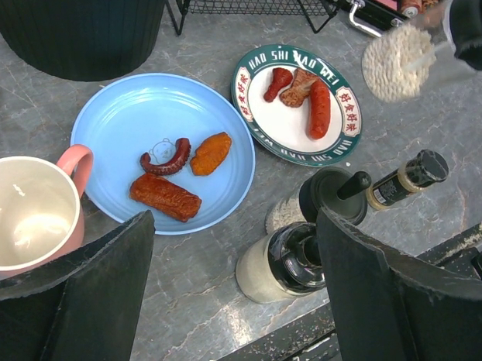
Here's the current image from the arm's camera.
### Which way along the image's horizontal axis does the cup at (12, 218) need to go to meet the blue plate at (153, 108)? Reply with left or right.
right

### Toward the blue plate at (153, 108), does the cup at (12, 218) need to move up or down in the image?
up

